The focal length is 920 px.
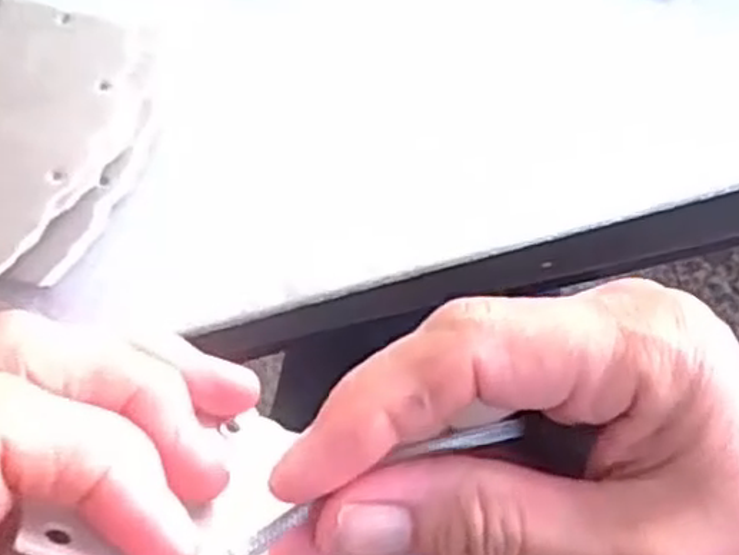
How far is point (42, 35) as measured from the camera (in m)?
0.286

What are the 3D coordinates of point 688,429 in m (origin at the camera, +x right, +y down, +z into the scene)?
(0.061, 0.029, 0.170)

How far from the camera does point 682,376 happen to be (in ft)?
0.553

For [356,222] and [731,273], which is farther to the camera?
[731,273]

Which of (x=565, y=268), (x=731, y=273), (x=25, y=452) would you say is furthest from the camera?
(x=731, y=273)

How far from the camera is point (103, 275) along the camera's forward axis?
0.903 feet

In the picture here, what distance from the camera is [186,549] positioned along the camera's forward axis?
0.177m

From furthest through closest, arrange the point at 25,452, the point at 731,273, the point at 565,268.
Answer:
the point at 731,273, the point at 565,268, the point at 25,452

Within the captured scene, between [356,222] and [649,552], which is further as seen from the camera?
[356,222]

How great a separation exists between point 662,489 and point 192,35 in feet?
0.638

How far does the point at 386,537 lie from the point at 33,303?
0.141 m

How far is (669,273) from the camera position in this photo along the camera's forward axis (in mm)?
1003

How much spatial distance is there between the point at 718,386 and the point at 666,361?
1.1 cm

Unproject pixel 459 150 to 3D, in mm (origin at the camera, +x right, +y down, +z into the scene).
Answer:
(28, -39, 281)

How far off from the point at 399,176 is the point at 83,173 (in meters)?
0.090

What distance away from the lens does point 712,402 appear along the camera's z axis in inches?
6.63

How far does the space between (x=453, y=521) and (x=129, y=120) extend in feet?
0.526

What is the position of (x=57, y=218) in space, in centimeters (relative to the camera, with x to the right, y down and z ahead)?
(-8.7, -1.7, 27.0)

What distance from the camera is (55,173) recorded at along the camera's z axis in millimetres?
269

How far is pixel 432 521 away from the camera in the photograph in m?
0.178

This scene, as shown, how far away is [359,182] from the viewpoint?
0.283m

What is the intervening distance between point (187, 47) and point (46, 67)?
0.134ft

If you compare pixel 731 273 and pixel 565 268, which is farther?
pixel 731 273
